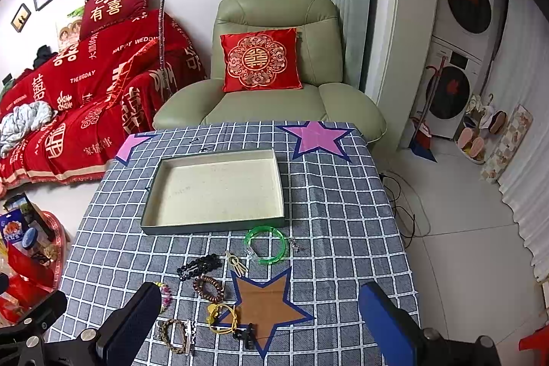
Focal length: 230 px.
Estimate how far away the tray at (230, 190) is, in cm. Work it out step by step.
Real span ≈ 30.5 cm
Edge pixels: (147, 197), (281, 187)
Span in pixels = √((281 − 147)² + (197 − 187)²) = 134 px
Distance = focal length × real span ÷ span in pixels = 230 × 30.5 ÷ 134 = 52.4 cm
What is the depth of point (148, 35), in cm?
111.3
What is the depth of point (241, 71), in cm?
102.0
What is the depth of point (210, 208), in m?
0.487
